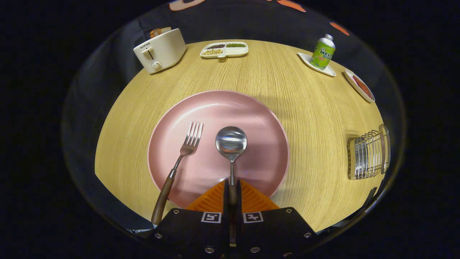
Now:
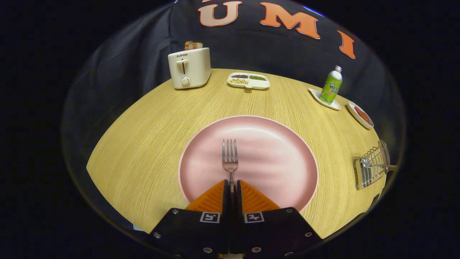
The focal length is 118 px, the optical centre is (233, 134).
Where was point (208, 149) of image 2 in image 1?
[174, 132]
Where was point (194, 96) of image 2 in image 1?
[166, 77]
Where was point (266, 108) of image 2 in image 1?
[240, 76]
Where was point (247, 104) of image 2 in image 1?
[218, 75]
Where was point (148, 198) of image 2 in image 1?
[139, 186]
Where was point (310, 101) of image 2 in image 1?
[298, 65]
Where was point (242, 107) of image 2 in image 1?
[213, 79]
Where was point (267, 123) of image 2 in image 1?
[234, 96]
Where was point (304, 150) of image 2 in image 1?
[277, 126]
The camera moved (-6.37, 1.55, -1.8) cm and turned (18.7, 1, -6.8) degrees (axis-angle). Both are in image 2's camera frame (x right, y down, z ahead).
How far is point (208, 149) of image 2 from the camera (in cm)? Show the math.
In image 1: (174, 132)
Lens distortion: too large to triangulate
Depth ≈ 19.0 cm
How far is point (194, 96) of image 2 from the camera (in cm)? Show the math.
In image 1: (166, 77)
Lens distortion: too large to triangulate
Depth ≈ 33.2 cm
